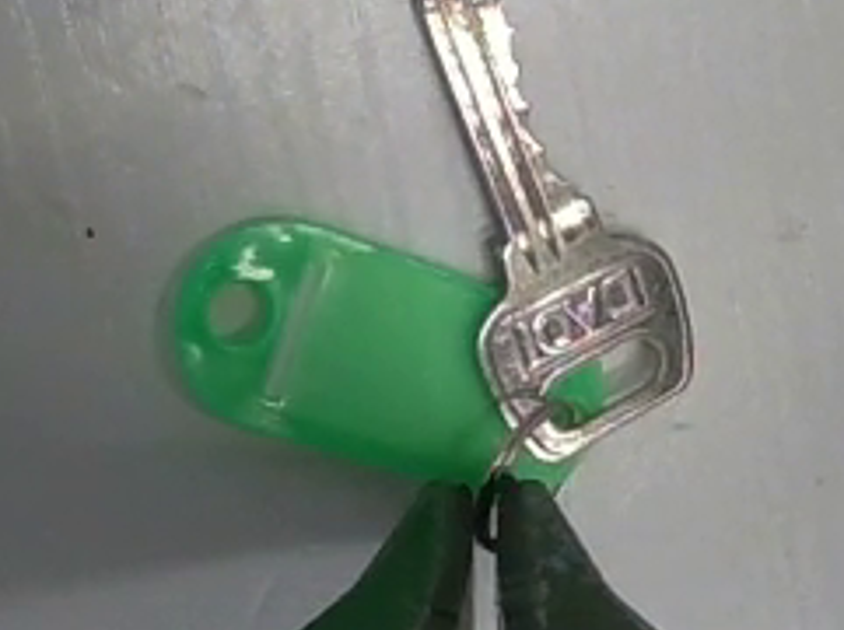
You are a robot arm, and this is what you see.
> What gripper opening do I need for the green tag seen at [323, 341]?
approximately 0.8 inches
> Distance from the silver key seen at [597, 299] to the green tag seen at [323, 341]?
approximately 1.2 inches
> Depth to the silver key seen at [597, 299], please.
approximately 6.0 inches
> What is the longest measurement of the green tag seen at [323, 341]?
approximately 1.3 inches
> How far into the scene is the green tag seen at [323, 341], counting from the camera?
approximately 5.5 inches
